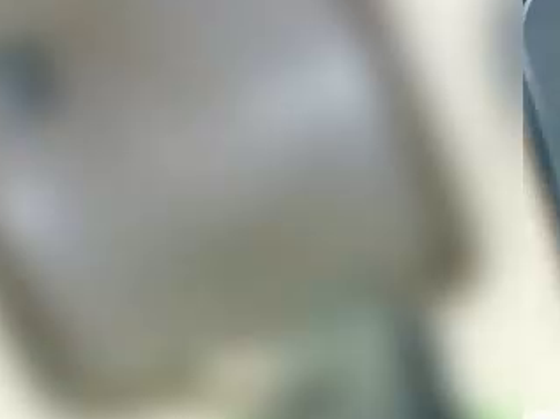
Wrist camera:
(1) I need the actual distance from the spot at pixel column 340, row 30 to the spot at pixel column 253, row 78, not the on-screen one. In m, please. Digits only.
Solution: 0.053
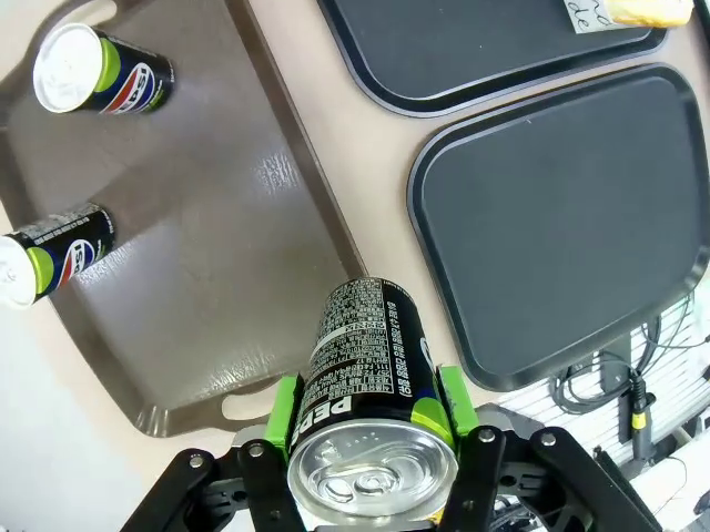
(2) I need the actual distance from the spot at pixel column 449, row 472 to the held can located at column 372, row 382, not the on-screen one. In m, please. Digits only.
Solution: 0.034
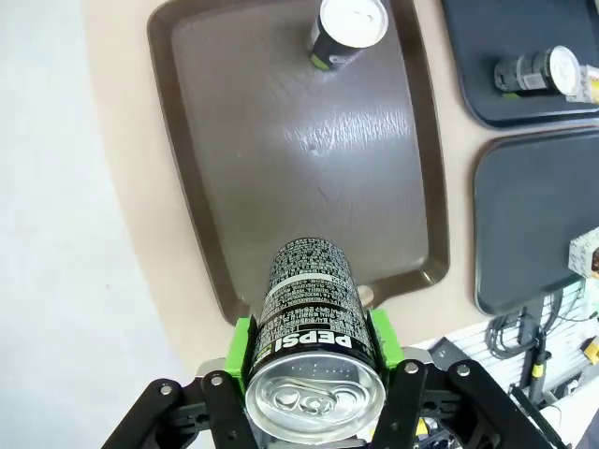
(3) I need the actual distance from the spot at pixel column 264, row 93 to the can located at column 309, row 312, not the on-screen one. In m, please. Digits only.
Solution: 0.281
